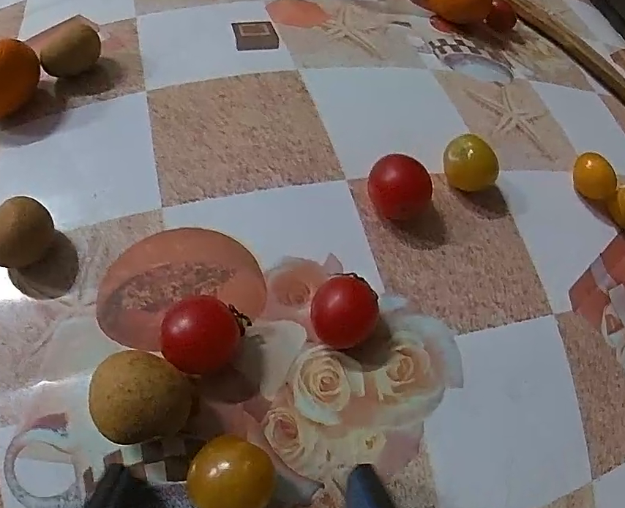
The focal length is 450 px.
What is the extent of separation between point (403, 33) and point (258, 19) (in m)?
0.075

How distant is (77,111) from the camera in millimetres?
166

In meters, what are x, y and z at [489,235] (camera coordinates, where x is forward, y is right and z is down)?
(0.165, 0.068, -0.010)

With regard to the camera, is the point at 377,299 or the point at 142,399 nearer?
the point at 142,399

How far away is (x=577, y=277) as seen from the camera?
165 mm

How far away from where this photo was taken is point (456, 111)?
0.196 metres

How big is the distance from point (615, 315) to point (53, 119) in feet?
0.814

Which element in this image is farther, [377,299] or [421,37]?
[421,37]

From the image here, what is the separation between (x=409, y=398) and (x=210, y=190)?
95 mm

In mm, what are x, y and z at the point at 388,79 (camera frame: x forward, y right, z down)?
(198, 37, -82)

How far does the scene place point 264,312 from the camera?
0.136 metres

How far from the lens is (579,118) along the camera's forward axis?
21.9 cm

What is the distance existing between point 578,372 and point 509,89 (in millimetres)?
146

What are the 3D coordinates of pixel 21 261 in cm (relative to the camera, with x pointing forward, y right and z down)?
(12.2, -9.1, -0.2)

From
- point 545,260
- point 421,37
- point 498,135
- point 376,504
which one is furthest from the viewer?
point 421,37

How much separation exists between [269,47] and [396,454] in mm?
177

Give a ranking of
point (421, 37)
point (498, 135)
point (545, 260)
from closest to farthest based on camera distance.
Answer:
point (545, 260) → point (498, 135) → point (421, 37)

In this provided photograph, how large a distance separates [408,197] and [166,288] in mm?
83

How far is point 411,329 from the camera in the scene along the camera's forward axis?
14.2cm

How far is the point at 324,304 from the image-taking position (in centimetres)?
12.6

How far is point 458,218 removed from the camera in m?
0.166

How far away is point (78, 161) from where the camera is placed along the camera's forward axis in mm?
154

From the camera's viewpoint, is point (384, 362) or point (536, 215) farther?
point (536, 215)
